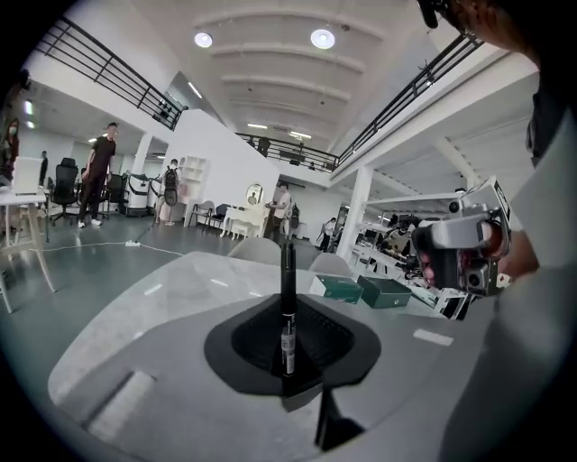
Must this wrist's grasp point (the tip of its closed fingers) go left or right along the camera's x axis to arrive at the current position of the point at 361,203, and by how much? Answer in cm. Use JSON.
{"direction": "right", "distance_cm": 151.5}

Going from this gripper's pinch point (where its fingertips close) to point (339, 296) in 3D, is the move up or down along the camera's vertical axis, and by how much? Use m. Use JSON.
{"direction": "down", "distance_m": 0.172}

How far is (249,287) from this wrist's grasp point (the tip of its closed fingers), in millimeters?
361

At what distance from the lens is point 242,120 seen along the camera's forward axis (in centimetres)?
706.4

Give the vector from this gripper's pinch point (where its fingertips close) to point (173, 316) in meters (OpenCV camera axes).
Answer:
(-0.249, 0.132, 0.095)

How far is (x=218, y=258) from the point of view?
55.3 centimetres

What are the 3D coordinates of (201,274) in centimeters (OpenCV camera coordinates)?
(-28.6, 15.2, 39.2)

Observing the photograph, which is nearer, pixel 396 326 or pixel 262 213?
pixel 396 326

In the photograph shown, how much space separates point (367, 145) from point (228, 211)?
3.39 metres

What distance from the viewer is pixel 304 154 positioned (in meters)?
5.36

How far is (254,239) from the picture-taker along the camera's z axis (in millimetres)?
844

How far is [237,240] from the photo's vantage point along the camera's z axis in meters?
3.33

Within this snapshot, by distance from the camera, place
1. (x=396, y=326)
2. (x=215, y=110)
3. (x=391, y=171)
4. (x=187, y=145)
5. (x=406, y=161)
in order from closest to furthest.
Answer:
(x=396, y=326) < (x=406, y=161) < (x=391, y=171) < (x=187, y=145) < (x=215, y=110)

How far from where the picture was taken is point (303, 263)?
3.32 metres

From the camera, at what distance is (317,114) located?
18.333ft

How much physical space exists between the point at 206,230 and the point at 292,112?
704.3 cm

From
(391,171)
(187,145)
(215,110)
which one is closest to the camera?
(391,171)

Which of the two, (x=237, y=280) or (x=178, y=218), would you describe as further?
(x=178, y=218)

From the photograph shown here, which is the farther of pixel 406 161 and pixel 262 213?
pixel 262 213

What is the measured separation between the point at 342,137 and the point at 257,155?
438.3cm

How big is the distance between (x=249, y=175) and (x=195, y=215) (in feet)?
6.24

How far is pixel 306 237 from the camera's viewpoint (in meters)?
6.24

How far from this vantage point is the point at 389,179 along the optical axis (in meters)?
3.04

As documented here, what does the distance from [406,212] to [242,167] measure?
396.2 centimetres

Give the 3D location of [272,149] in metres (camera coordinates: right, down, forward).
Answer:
(-0.651, -3.351, 5.244)

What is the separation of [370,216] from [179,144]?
28.402ft

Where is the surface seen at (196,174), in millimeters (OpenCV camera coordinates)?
(-2589, -1538, 3295)
